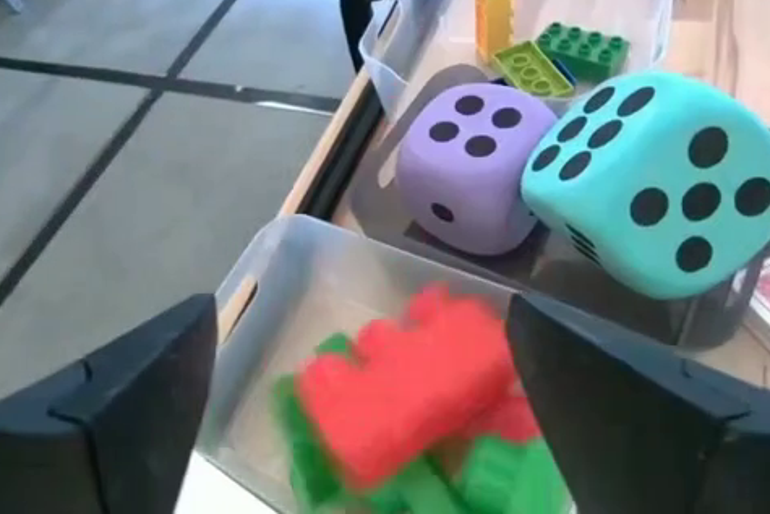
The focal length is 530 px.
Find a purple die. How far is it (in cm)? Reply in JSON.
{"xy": [475, 132], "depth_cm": 30.3}
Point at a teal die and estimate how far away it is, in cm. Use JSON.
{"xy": [660, 175], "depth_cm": 21.4}
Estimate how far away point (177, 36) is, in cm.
231.5
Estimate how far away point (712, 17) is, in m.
0.414
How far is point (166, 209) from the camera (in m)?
1.718
